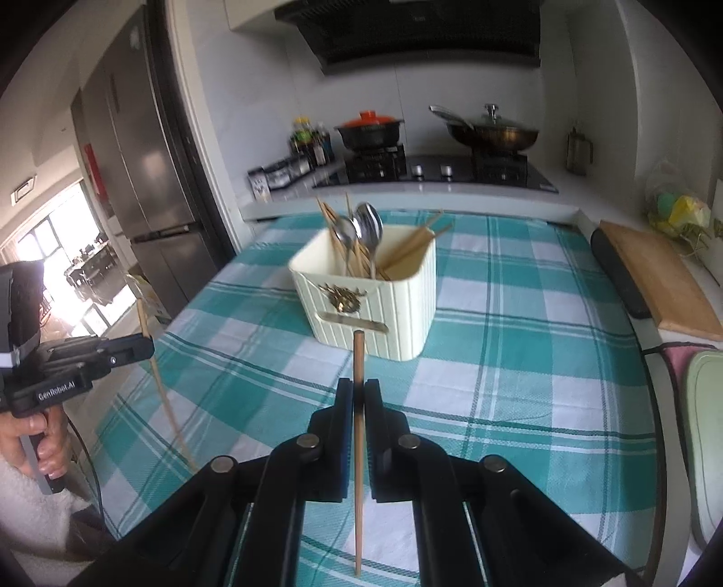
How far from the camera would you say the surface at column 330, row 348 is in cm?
39.1 cm.

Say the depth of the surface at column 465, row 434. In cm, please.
26.1 cm.

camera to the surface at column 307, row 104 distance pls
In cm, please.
103.0 cm.

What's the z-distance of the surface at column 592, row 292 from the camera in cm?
36.2 cm.

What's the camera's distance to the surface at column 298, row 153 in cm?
100.6 cm.

